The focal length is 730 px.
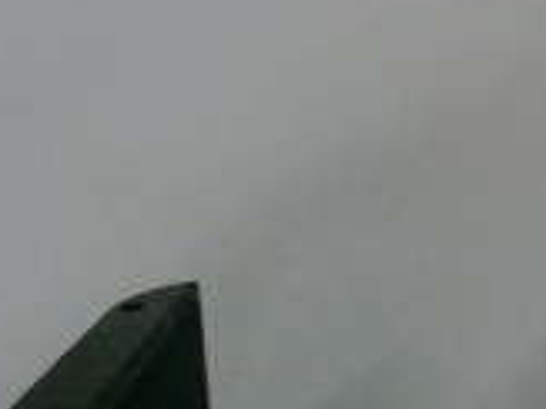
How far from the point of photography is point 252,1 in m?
0.180

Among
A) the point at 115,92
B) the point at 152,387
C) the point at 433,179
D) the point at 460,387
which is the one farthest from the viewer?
the point at 115,92

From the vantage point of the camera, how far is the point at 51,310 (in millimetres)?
149

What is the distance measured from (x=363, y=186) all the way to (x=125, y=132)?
5.6 cm

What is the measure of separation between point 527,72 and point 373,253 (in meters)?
0.052

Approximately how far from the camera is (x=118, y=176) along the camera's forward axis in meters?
0.163

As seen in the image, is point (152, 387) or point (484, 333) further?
point (484, 333)

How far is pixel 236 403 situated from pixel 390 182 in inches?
2.05

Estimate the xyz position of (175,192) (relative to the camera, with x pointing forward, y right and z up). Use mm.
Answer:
(156, -19, 2)

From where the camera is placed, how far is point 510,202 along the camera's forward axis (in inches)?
5.31

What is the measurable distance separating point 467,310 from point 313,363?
2.9cm

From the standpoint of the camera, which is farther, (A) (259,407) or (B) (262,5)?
(B) (262,5)

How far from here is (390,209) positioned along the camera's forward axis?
0.141 m

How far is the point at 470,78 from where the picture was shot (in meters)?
0.153

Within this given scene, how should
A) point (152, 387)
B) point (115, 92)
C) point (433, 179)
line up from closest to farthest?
point (152, 387), point (433, 179), point (115, 92)

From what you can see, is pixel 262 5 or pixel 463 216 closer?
pixel 463 216

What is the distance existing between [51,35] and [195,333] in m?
0.119

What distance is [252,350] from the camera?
0.133 metres

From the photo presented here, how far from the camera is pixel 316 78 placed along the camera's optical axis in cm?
16.3

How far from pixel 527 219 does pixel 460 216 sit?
0.013 metres

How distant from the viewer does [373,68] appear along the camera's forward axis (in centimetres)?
16.0

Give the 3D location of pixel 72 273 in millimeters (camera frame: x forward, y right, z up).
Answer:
(152, -39, -14)

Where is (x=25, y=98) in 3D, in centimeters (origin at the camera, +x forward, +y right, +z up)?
(18.1, -5.5, 2.4)
